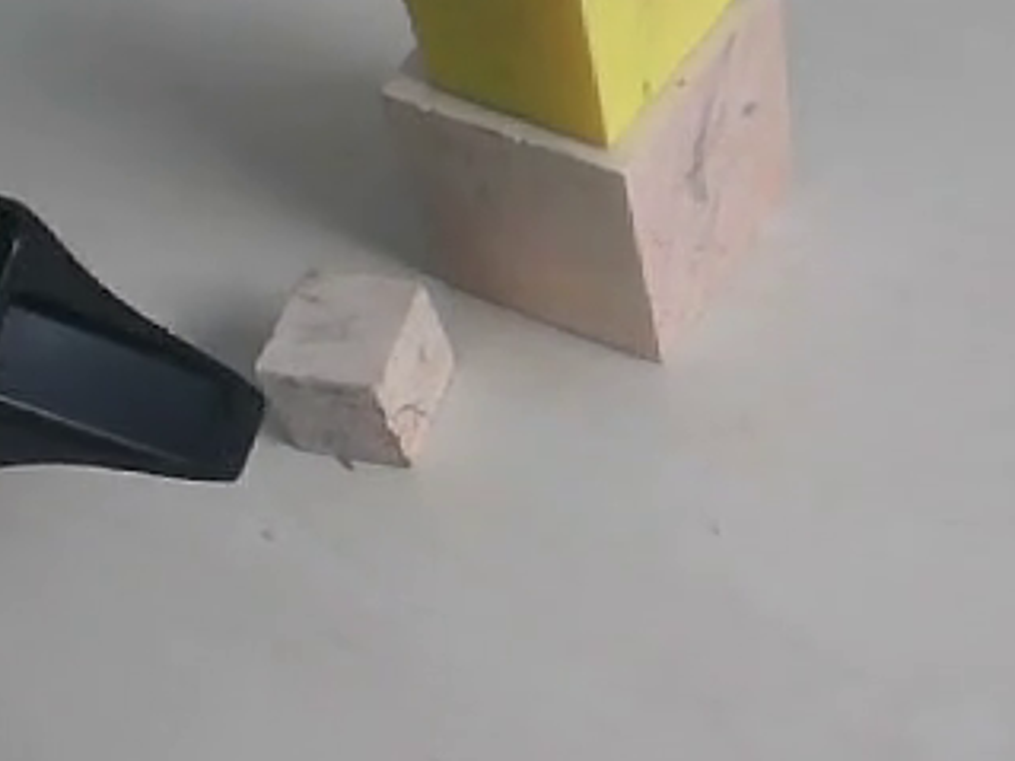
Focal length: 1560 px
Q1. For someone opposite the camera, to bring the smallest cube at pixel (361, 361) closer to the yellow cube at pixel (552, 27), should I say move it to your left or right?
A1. left

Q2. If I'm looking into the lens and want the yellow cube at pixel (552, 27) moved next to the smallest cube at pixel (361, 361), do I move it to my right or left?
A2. right

